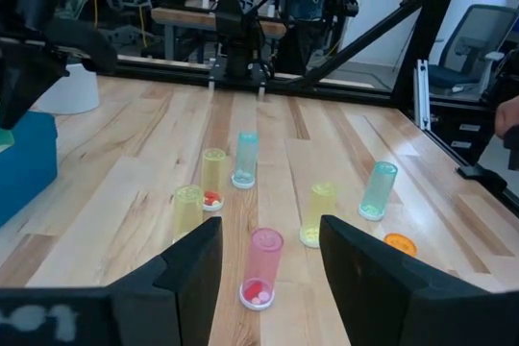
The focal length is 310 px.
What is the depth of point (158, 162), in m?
0.389
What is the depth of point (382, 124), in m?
0.594
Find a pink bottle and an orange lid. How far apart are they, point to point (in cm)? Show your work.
Pink bottle: at (264, 250), depth ~ 20.2 cm
Orange lid: at (401, 240), depth ~ 22.2 cm
Difference across the image ~ 9.9 cm
Depth difference = 22.2 - 20.2 = 2.0 cm
Distance = sqrt(difference across the image**2 + depth difference**2) = sqrt(9.9**2 + 2.0**2) = 10.1 cm
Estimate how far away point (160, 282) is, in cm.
6.2
